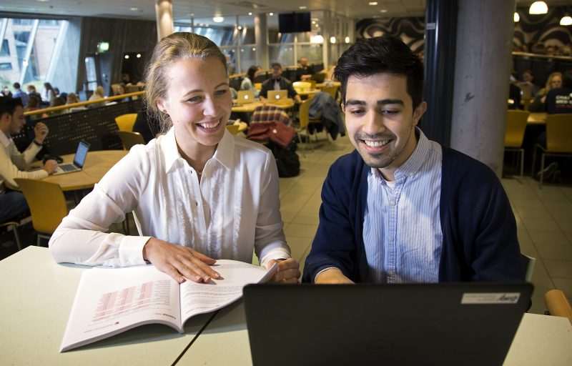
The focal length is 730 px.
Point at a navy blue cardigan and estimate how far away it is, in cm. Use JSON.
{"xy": [459, 218], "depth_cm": 184.1}
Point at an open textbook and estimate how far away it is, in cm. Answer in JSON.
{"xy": [149, 298], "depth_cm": 178.6}
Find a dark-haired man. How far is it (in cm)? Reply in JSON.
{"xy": [406, 188], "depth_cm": 188.6}
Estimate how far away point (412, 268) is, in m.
1.92
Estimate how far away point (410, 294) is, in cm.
130.7
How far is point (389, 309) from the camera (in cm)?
132.0
